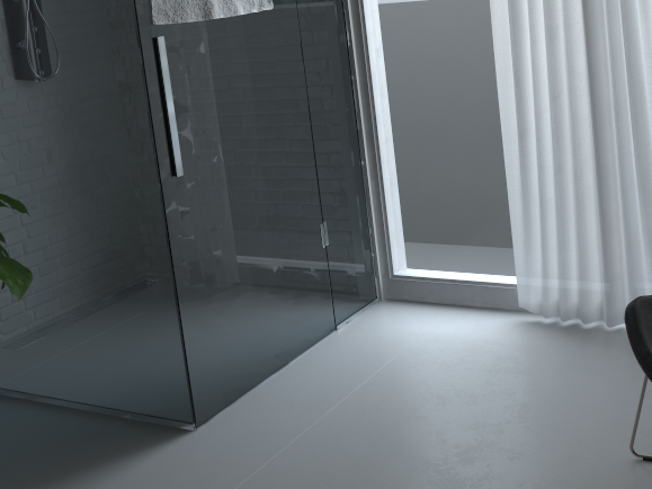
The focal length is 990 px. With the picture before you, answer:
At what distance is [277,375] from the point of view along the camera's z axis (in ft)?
12.1

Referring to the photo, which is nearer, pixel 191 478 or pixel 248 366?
pixel 191 478

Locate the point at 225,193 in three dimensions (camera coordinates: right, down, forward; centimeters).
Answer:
(-34, -18, 341)

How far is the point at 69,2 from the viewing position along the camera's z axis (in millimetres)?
3134

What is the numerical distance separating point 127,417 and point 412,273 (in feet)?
4.35

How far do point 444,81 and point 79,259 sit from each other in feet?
5.01

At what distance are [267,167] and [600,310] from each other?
4.43 ft

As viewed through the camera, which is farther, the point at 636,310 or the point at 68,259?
the point at 68,259

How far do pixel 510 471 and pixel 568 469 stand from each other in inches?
6.2

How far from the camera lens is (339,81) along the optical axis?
13.0ft

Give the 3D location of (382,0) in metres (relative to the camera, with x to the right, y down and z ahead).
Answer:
(0.22, -0.98, 3.94)

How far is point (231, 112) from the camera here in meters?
3.40

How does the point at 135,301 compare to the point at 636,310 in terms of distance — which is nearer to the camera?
the point at 636,310

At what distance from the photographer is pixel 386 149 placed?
4142 mm

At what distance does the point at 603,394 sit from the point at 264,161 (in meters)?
1.39

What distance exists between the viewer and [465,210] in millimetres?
4020

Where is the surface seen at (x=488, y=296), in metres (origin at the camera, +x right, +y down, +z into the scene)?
(0.65, 0.21, 4.02)

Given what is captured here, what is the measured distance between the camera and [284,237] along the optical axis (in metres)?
3.71

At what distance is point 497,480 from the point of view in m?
2.82

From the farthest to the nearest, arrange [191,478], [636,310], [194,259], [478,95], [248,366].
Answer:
[478,95] > [248,366] > [194,259] > [191,478] > [636,310]

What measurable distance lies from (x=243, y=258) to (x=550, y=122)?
122 centimetres

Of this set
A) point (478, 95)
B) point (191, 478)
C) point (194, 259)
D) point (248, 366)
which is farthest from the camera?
point (478, 95)

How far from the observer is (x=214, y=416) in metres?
3.44
